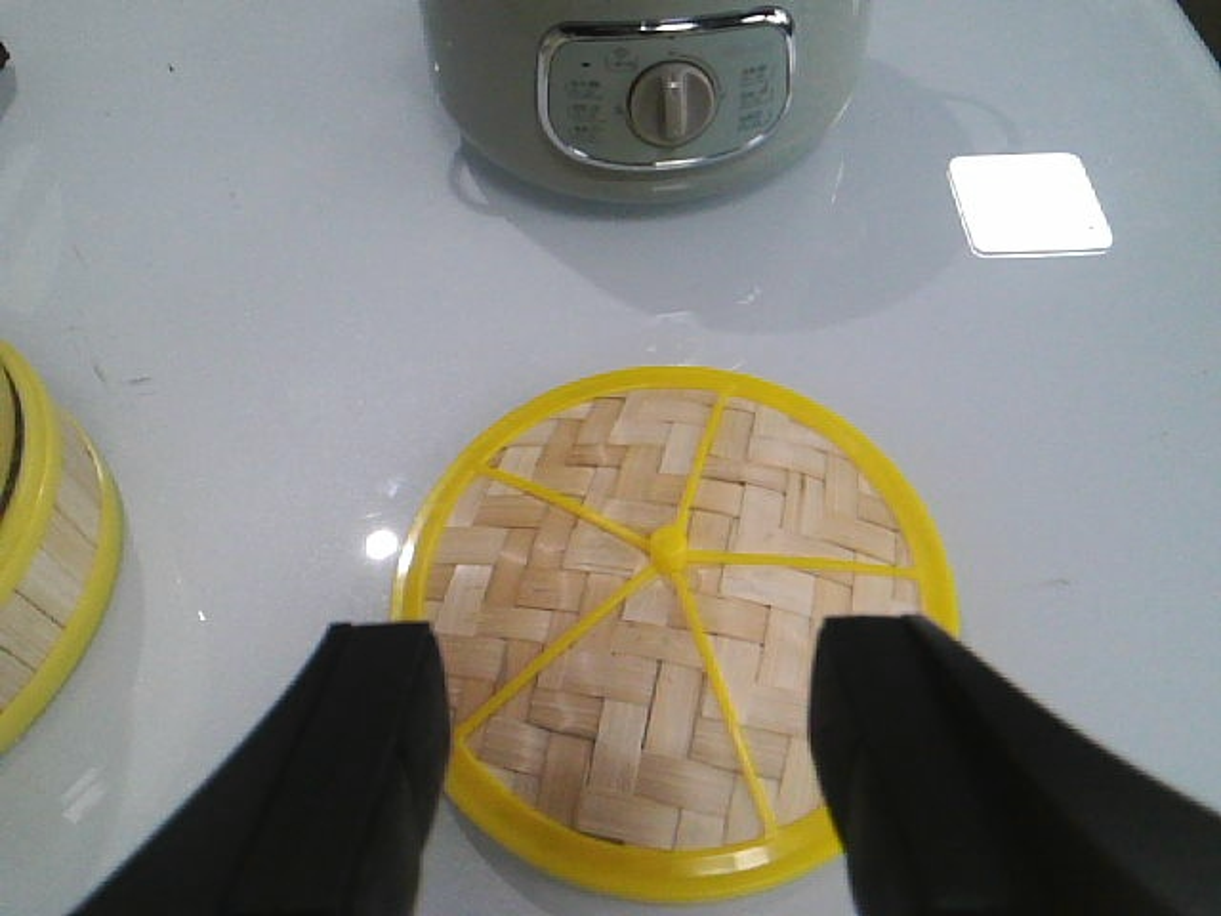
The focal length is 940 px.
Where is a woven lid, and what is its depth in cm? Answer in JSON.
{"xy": [624, 567], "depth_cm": 35.4}
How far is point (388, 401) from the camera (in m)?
0.452
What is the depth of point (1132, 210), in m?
0.512
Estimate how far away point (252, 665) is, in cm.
37.7
